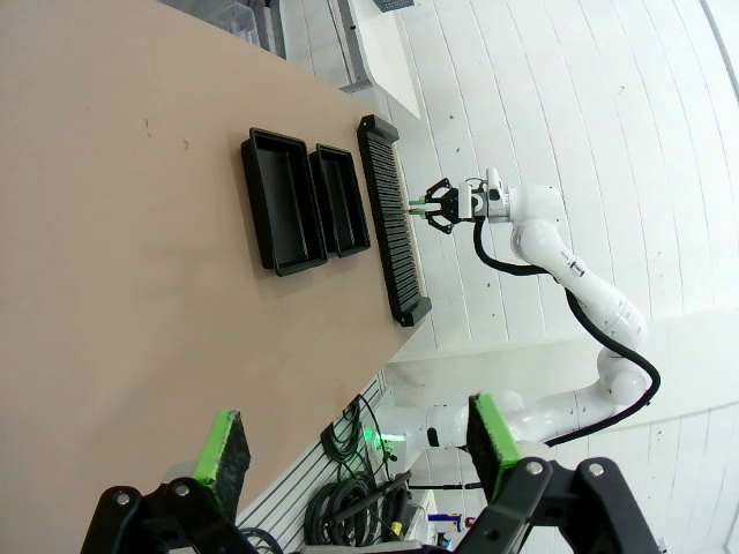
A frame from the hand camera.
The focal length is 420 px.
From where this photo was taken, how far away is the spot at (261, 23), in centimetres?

roughly 205.2 centimetres

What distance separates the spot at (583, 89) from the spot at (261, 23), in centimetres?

roughly 178.8 centimetres

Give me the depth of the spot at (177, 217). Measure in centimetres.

roughly 38.9 centimetres

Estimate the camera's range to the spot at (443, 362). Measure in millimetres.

roughly 2129 millimetres

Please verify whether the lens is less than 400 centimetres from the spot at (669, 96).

yep

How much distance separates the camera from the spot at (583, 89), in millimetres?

roughly 1647 millimetres

